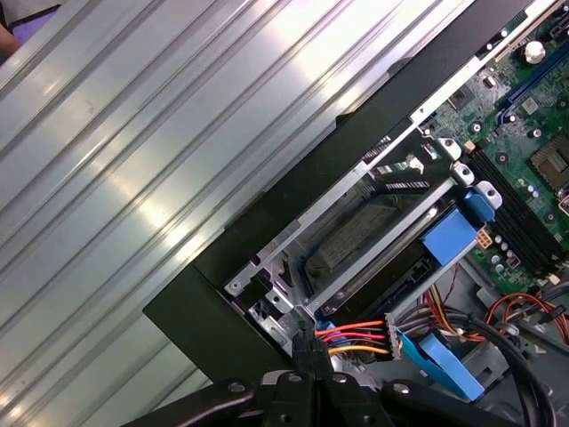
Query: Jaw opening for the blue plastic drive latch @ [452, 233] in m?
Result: Roughly 0.027 meters
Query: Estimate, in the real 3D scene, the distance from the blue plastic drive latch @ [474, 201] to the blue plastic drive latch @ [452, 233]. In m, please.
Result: Roughly 0.021 meters
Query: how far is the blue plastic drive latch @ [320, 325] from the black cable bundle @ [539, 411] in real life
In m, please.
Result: Roughly 0.185 meters
